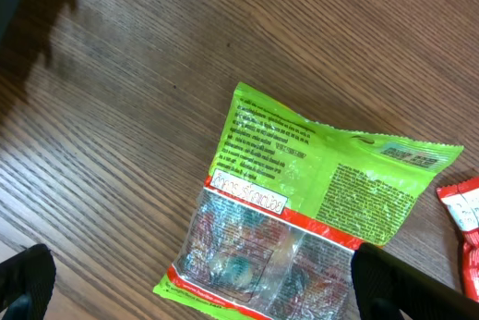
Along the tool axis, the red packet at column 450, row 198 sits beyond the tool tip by 4.0 in.
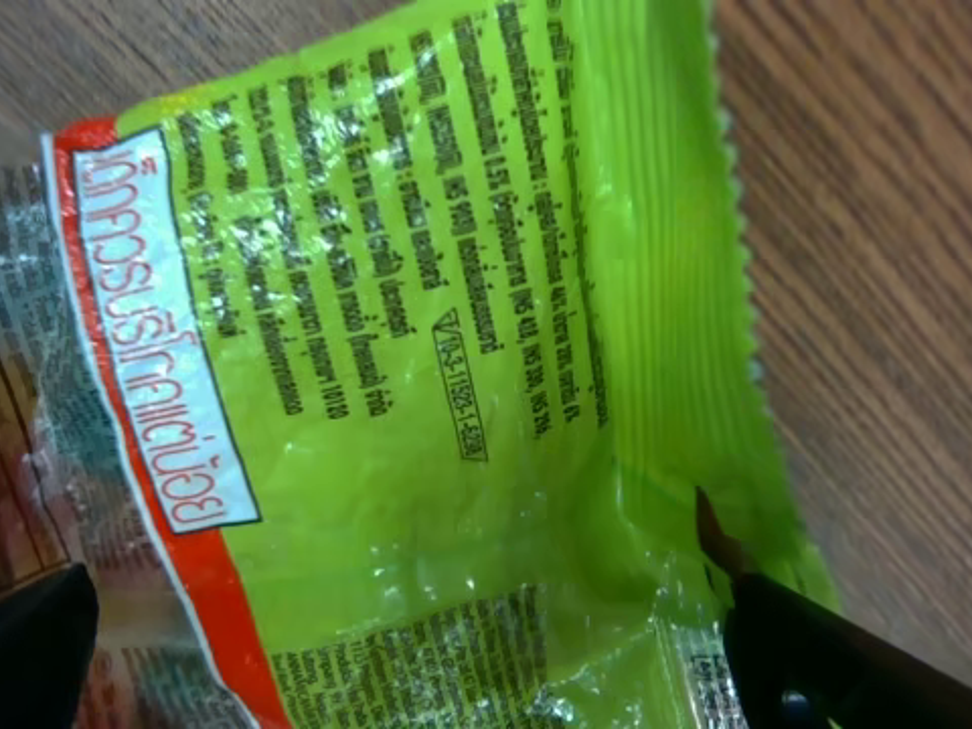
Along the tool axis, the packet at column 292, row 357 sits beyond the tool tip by 0.4 in.
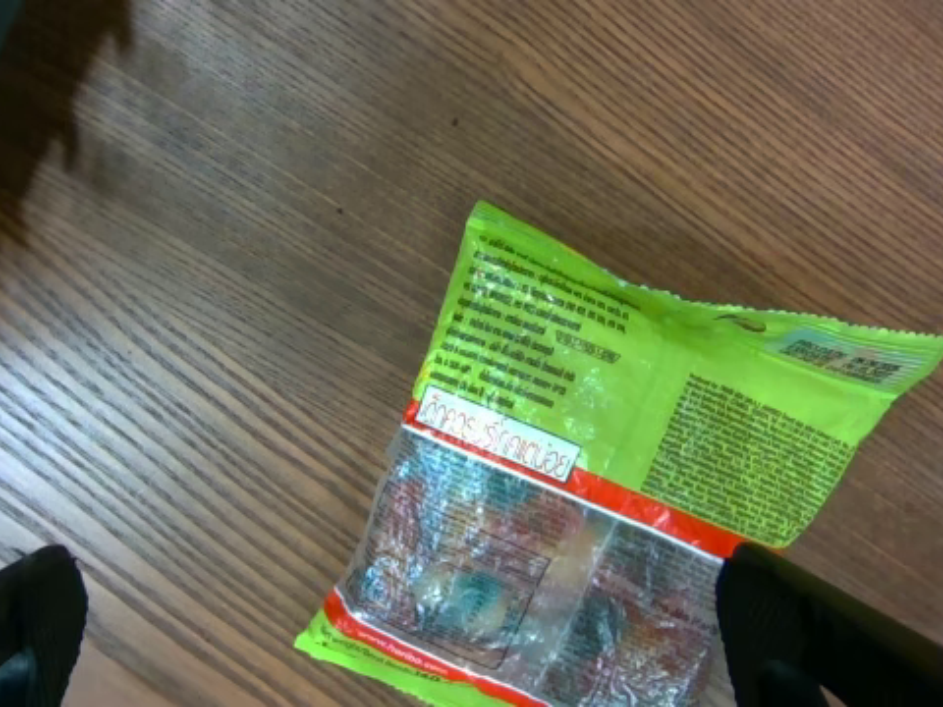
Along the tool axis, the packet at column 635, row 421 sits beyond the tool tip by 3.5 in.
